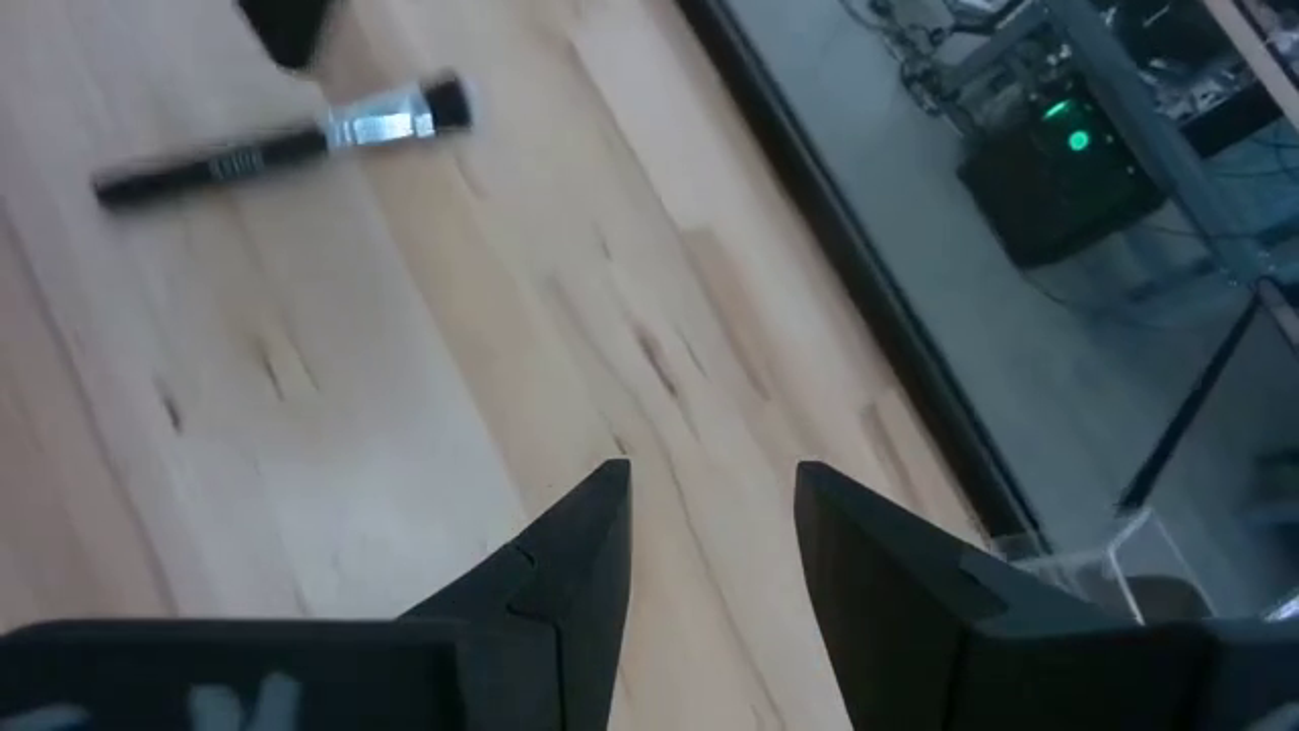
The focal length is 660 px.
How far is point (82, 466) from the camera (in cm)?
16.7
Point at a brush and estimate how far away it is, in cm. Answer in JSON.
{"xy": [285, 151], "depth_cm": 22.5}
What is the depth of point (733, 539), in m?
0.26
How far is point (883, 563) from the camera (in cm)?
7.3
